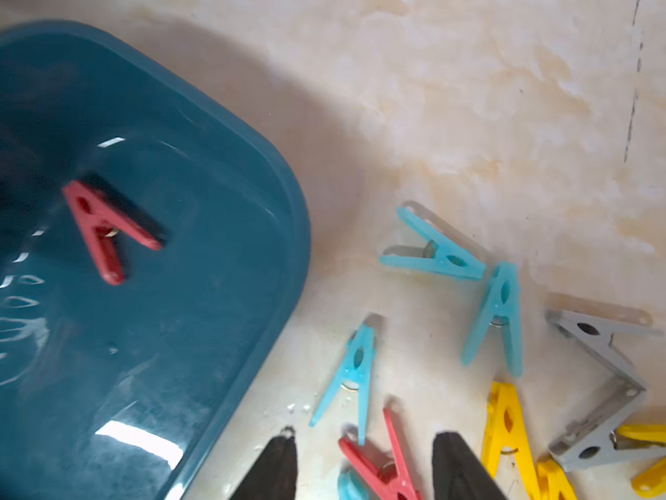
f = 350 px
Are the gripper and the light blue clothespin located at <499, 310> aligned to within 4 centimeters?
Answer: no
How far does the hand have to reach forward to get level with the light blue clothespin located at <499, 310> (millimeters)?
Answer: 95 millimeters
